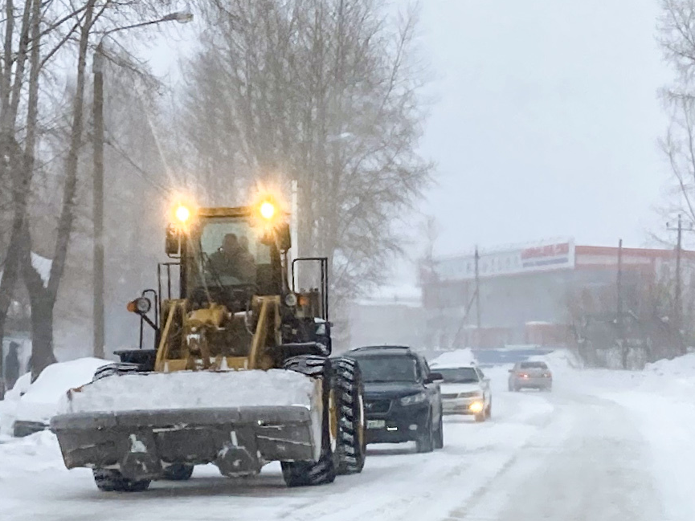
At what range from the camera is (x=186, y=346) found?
53.2 ft

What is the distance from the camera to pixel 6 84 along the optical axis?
27.7 metres

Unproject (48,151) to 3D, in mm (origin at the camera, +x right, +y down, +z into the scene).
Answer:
(-6378, -2329, 31956)

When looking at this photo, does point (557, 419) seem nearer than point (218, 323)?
No

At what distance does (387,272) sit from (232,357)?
3838cm

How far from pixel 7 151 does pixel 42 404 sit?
616 centimetres

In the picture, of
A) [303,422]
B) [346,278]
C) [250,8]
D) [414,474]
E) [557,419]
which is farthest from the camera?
[346,278]

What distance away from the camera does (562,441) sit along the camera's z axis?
2514cm

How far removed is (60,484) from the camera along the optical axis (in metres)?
16.6

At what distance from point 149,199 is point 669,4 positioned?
2192 cm

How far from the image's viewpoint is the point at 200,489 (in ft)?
53.8

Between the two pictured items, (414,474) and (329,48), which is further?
(329,48)

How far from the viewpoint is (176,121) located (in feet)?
182

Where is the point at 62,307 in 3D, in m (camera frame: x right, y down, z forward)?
(-11.80, 1.97, 62.14)

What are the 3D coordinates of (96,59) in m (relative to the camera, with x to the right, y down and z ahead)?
(-4.90, -3.92, 29.26)

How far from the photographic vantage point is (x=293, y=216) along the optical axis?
708 inches

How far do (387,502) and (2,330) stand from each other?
57.6 feet

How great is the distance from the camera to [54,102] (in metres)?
31.0

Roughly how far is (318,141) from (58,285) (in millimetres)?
19713

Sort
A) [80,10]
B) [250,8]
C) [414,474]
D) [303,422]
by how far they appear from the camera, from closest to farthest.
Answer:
[303,422] → [414,474] → [80,10] → [250,8]

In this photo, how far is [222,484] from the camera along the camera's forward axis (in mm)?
17013

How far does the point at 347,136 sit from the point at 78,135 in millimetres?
19851
